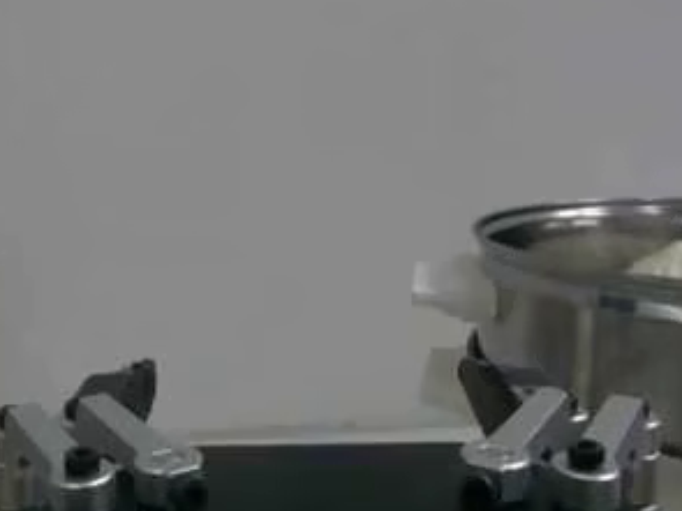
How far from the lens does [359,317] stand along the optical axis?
2.273 ft

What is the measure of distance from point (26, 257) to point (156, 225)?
0.384ft

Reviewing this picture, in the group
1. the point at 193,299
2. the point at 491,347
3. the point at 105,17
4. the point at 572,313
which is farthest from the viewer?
the point at 193,299

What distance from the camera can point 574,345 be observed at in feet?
1.140

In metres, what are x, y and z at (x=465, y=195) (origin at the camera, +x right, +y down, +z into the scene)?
(0.107, -0.054, 0.680)

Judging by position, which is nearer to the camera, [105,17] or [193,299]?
[105,17]

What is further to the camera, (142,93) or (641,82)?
(641,82)

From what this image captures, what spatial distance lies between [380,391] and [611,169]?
284mm

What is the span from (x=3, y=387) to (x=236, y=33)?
0.376 metres

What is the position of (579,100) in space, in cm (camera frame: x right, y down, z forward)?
(20.4, -13.5, 67.4)

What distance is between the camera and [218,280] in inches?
26.36

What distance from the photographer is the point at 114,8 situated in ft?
2.004

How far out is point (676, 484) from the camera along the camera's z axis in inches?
12.84

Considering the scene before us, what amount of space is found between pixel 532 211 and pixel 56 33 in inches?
16.00

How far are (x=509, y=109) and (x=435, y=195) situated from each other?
0.318 feet

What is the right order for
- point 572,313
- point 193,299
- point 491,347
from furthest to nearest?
point 193,299 > point 491,347 > point 572,313

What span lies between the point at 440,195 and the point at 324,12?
186 mm

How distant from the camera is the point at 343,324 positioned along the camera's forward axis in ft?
2.271

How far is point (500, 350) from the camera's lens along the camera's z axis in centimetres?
39.6

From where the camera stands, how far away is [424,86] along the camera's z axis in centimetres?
65.6

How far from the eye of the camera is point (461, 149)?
2.201 ft

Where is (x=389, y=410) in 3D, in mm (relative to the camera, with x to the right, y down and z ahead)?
(42, 140, 716)

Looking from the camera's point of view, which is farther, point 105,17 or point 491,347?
point 105,17
